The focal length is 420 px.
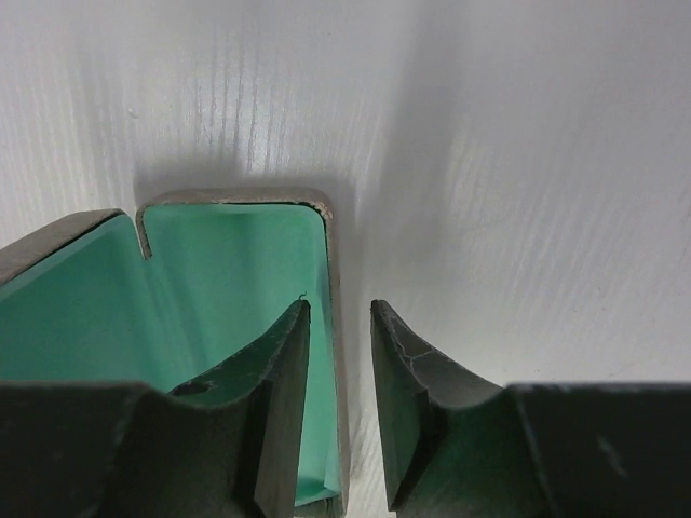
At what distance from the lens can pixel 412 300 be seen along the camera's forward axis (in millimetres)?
164

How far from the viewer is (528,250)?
151mm

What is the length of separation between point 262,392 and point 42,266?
0.069 m

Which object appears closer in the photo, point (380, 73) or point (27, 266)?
point (27, 266)

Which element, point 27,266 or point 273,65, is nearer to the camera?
point 27,266

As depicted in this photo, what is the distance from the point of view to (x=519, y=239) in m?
0.149

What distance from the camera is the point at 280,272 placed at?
15.9 centimetres

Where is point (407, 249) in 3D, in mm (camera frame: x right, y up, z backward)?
(23, 4, -155)

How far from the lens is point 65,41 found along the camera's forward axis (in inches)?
5.28

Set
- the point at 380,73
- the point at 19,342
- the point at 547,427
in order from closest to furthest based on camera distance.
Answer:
1. the point at 547,427
2. the point at 19,342
3. the point at 380,73

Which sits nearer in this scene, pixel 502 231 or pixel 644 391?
pixel 644 391

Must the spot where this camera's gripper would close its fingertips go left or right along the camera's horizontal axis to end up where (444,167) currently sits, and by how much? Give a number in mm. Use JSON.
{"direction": "right", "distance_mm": 35}

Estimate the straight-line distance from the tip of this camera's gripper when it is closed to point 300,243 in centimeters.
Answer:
2.7

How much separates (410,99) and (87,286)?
110mm

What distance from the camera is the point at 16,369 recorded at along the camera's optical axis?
0.092 meters

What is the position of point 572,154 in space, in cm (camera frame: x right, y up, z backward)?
(7.3, 3.4, -13.5)

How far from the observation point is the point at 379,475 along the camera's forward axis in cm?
21.0

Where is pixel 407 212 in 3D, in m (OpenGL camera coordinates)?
(0.022, 0.017, -0.149)

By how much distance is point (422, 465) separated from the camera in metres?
0.061

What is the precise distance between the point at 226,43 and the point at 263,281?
8.2 cm

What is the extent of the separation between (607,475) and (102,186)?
17.1cm

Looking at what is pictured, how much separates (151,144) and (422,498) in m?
0.137

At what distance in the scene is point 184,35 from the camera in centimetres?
13.0

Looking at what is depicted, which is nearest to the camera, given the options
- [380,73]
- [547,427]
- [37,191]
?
[547,427]

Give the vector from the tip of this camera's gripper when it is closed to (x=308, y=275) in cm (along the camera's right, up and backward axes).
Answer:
(-1.2, 1.1, -1.0)

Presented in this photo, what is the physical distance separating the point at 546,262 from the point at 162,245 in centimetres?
13.8

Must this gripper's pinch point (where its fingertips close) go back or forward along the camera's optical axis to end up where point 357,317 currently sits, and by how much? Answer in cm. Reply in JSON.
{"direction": "forward", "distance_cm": 2.0}
